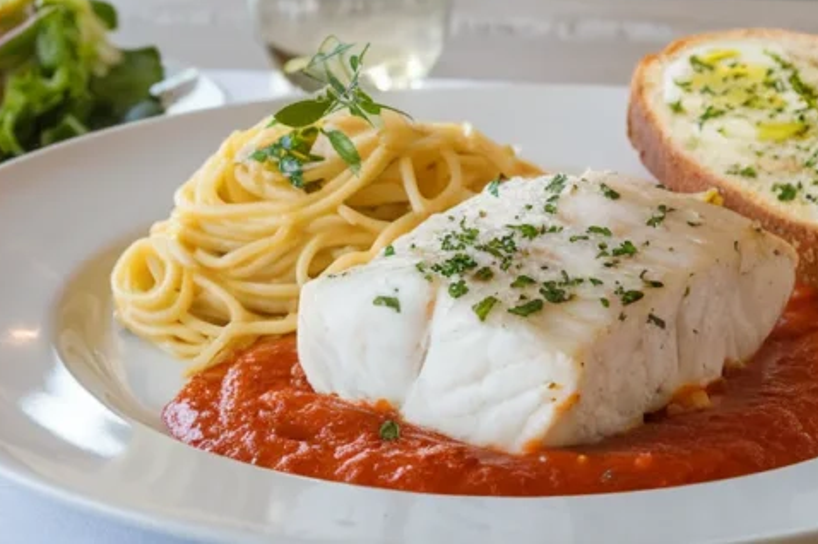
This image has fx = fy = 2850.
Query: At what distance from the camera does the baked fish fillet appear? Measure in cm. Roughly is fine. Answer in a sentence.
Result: In this image, the depth of the baked fish fillet is roughly 56 centimetres.
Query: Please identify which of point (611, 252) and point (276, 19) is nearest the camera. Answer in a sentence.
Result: Comparing point (611, 252) and point (276, 19), the smaller distance from the camera belongs to point (611, 252).
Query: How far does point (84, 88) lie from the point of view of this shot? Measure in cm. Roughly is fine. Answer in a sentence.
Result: From the look of it, point (84, 88) is 76 centimetres from the camera.
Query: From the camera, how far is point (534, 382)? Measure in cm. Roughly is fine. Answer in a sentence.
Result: The camera sees point (534, 382) at a depth of 55 centimetres.
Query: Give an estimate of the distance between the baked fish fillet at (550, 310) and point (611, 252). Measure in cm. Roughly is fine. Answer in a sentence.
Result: A straight line from the baked fish fillet at (550, 310) to point (611, 252) would be 3 centimetres long.
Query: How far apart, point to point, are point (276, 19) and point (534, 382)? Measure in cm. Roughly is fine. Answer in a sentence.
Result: The distance from point (276, 19) to point (534, 382) is 24 centimetres.
